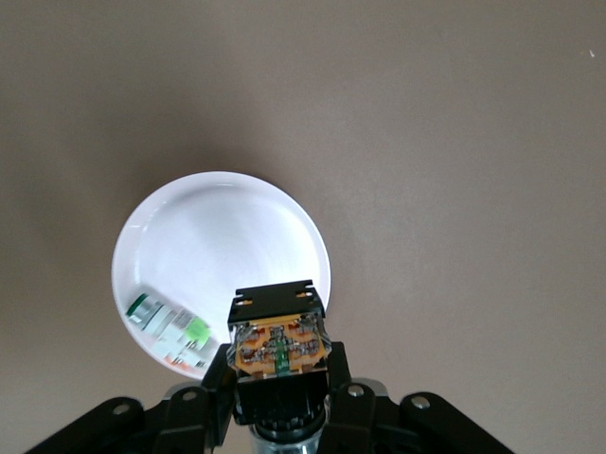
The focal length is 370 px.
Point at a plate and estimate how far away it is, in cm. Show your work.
Pixel: (213, 234)
Edge pixels: (121, 316), (305, 212)
Size in pixels = sqrt((305 - 121)**2 + (316 - 212)**2) = 211 px
Actual size ~ 17.9 cm
Depth = focal length * actual size / size in pixels = 370 * 17.9 / 211 = 31.4 cm
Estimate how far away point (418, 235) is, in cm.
32.7
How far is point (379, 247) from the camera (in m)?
0.328
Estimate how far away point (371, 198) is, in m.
0.321
